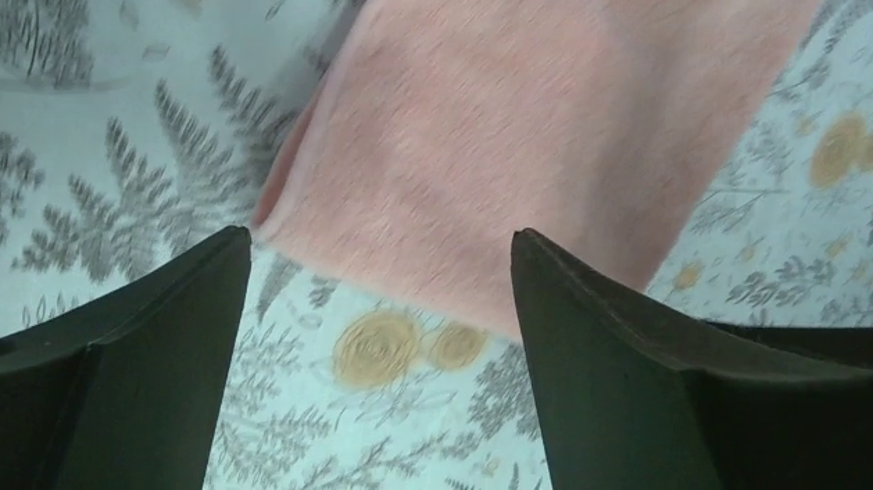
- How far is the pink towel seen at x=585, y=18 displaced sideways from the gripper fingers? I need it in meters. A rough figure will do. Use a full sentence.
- Measured sideways from the fingers, the position of the pink towel seen at x=585, y=18 is 0.07 meters to the right.
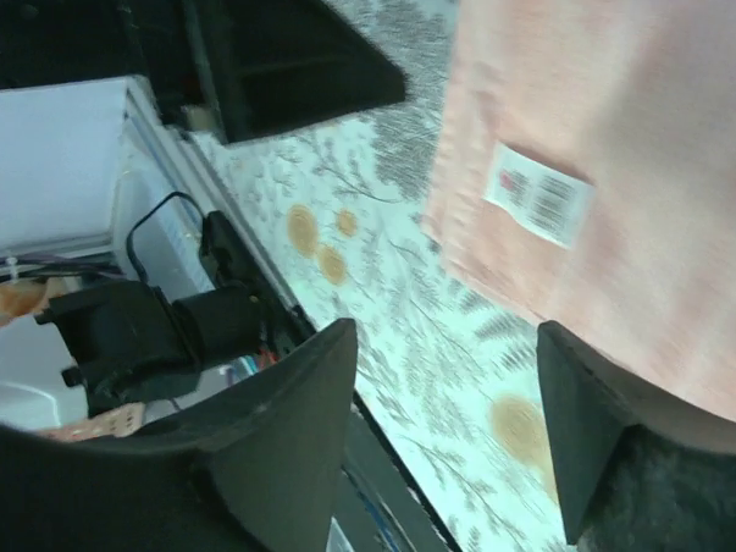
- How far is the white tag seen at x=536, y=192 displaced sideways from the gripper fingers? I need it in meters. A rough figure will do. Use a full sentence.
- Measured sideways from the fingers, the position of the white tag seen at x=536, y=192 is 0.04 meters to the right.
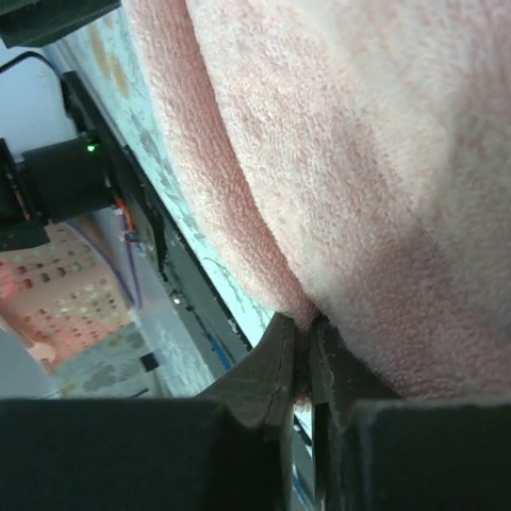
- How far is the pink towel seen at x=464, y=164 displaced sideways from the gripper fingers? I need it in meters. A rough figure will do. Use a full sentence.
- Measured sideways from the fingers, the position of the pink towel seen at x=464, y=164 is 0.03 meters to the right.
